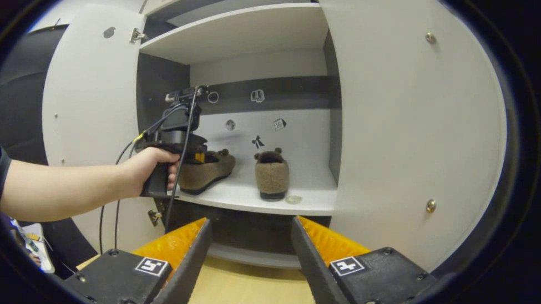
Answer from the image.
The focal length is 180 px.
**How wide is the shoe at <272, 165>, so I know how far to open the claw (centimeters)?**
6.7 cm

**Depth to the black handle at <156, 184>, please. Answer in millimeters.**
277 mm

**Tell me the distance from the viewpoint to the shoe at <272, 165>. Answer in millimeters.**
351 mm

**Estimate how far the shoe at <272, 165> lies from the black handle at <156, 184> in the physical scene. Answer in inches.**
8.8 in

